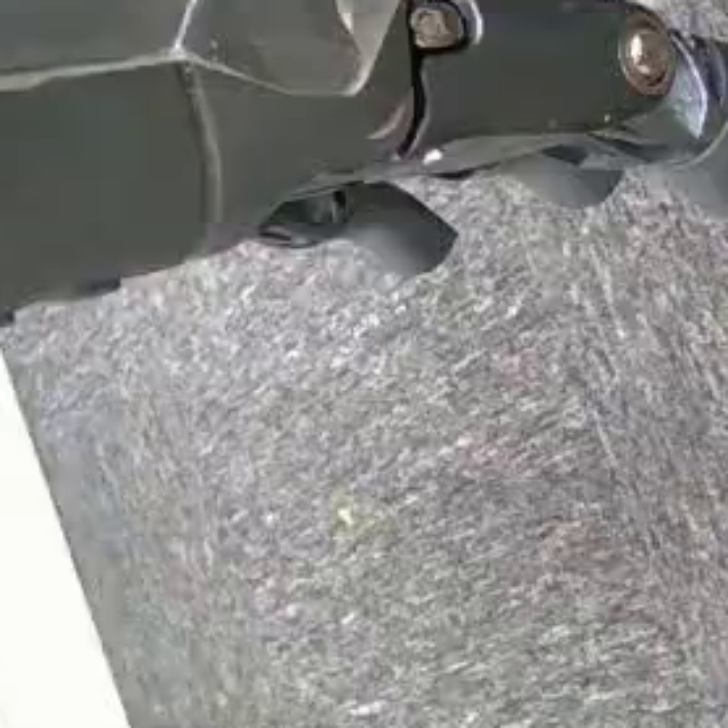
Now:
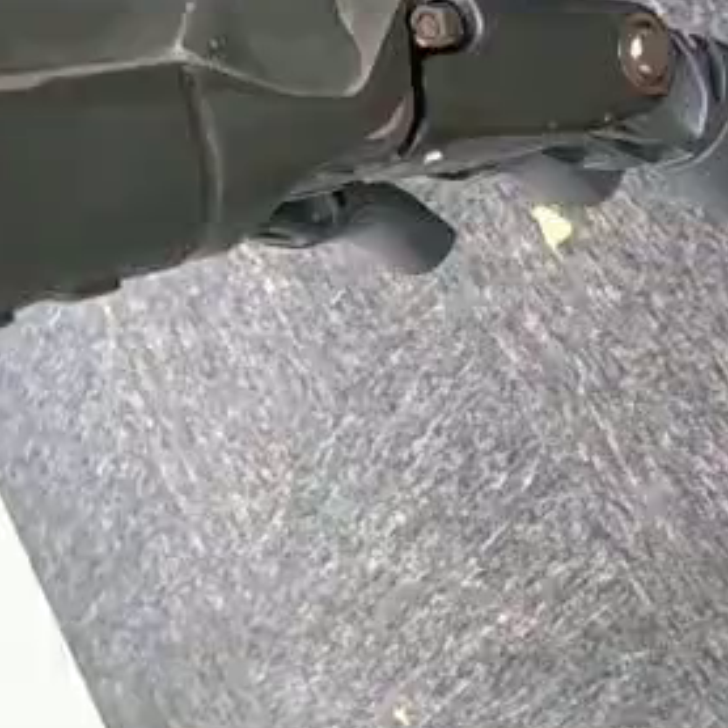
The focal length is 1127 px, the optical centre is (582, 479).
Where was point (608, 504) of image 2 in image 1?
[591, 352]
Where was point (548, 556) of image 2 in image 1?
[520, 391]
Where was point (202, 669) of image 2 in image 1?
[148, 430]
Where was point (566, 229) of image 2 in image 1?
hidden
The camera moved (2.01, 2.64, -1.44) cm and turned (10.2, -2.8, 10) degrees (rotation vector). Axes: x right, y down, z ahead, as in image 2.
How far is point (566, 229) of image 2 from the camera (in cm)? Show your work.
Same point in image 1: hidden, so can't triangulate
Depth by eye: about 71.2 cm
